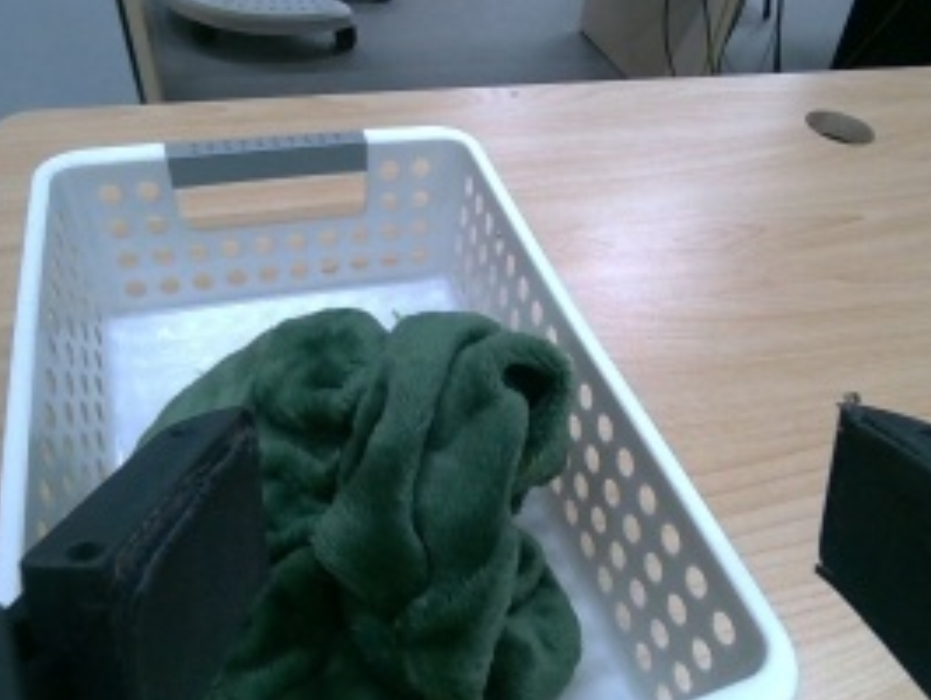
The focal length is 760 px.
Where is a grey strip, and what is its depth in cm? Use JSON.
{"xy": [211, 162], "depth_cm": 30.1}
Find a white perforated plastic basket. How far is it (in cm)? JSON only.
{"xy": [162, 274], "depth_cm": 32.5}
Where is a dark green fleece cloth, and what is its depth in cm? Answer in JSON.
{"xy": [407, 649], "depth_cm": 17.9}
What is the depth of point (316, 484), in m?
0.222
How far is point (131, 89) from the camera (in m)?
1.311
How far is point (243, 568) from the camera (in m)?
0.090
